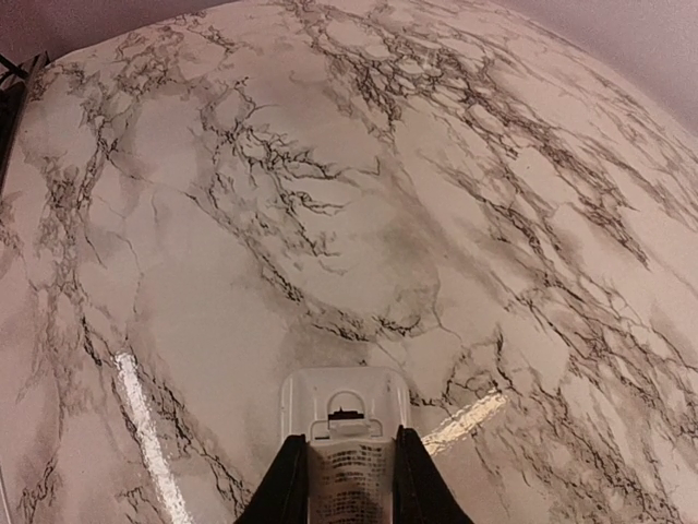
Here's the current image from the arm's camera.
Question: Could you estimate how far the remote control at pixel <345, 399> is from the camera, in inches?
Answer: 5.0 in

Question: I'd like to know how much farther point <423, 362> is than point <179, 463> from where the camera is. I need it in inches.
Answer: 1.2 in

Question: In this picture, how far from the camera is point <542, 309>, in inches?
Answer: 6.8 in

